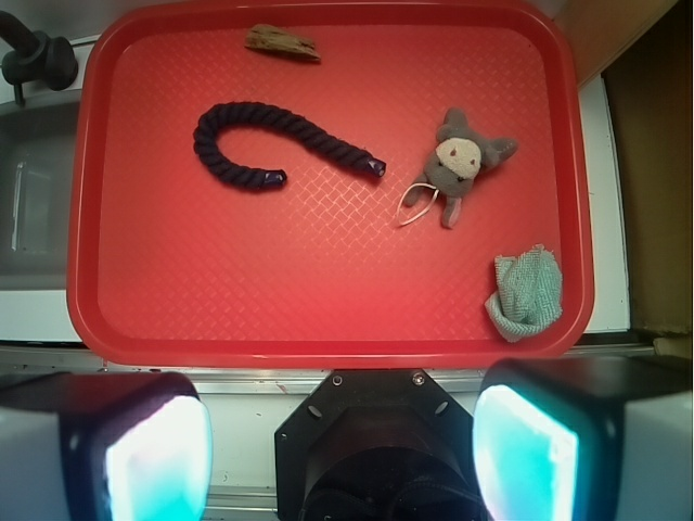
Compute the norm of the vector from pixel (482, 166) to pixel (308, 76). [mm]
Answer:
roughly 162 millimeters
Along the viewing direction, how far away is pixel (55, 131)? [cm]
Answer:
roughly 30 centimeters
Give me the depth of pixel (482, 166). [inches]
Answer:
roughly 10 inches
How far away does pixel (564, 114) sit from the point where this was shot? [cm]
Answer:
roughly 28 centimeters
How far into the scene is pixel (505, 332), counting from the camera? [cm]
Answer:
roughly 25 centimeters
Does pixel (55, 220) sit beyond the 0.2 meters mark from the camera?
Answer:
yes
